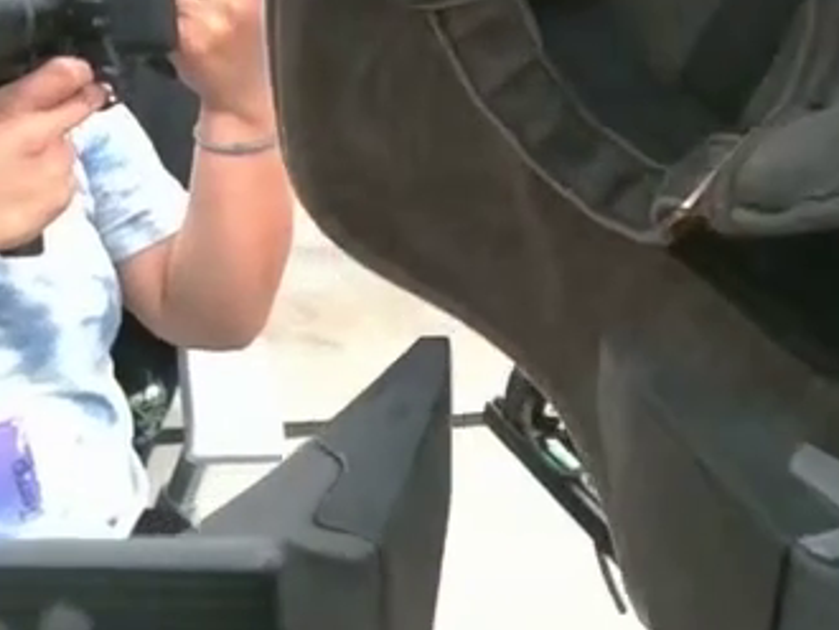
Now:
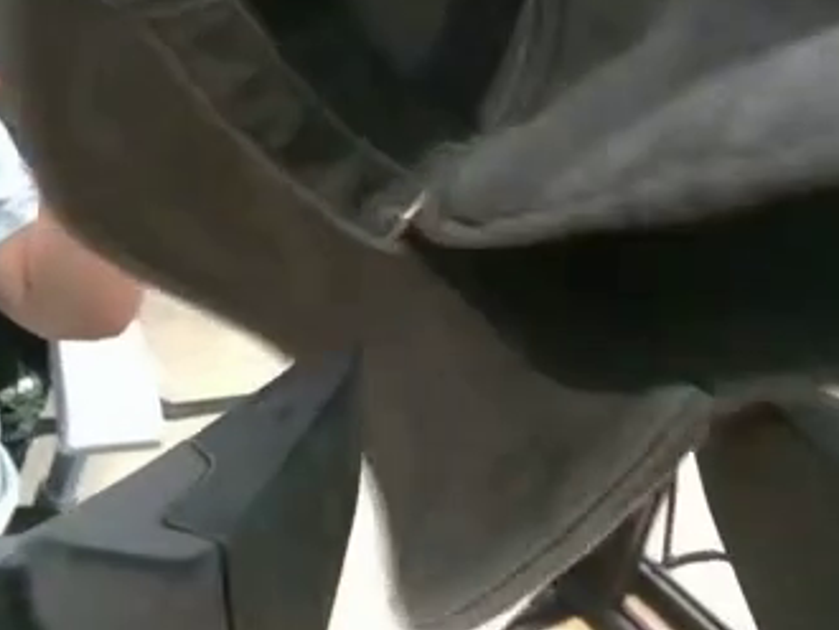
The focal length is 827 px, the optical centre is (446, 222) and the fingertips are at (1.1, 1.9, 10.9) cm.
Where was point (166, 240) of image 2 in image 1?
[408, 237]
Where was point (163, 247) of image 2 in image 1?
[404, 244]
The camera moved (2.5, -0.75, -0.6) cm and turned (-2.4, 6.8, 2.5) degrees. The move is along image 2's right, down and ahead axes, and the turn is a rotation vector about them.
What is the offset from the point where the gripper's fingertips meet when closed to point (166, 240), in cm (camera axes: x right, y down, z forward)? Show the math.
In image 1: (408, 237)
Lens distortion: small
With the camera's turn undone = (408, 237) rotated by (2.4, -6.8, -2.5) degrees = (309, 206)
Disparity in x = 309 - 166 = 143 px
Pixels from centre = 309 - 446 = -137 px
Depth = (focal length * move right - pixels from centre * move ahead) / disparity = (827 * 2.5 - (-137) * (-0.6)) / 143 = (2067.5 - 82.2) / 143 = 1985.3 / 143 = 13.9 cm
Right of the camera = (x - centre x) * depth / focal length = (166 - 446) * 13.9 / 827 = -4.7 cm
Down from the camera = (y - centre y) * depth / focal length = (240 - 222) * 13.9 / 827 = 0.3 cm
Offset = (right, down, depth) - fingertips = (-4.7, 0.3, 13.9) - (1.1, 1.9, 10.9) = (-5.8, -1.6, 3.0) cm
Between the fingers? no
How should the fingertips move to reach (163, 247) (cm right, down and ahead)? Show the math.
In image 1: (404, 244)
Lens distortion: small
With the camera's turn undone = (404, 244) rotated by (2.4, -6.8, -2.5) degrees = (305, 213)
Disparity in x = 305 - 163 = 142 px
Pixels from centre = 305 - 446 = -141 px
Depth = (focal length * move right - pixels from centre * move ahead) / disparity = (827 * 2.5 - (-141) * (-0.6)) / 142 = (2067.5 - 84.6) / 142 = 1982.9 / 142 = 14.0 cm
Right of the camera = (x - centre x) * depth / focal length = (163 - 446) * 14.0 / 827 = -4.8 cm
Down from the camera = (y - centre y) * depth / focal length = (247 - 222) * 14.0 / 827 = 0.4 cm
Offset = (right, down, depth) - fingertips = (-4.8, 0.4, 14.0) - (1.1, 1.9, 10.9) = (-5.9, -1.5, 3.1) cm
Between the fingers? no
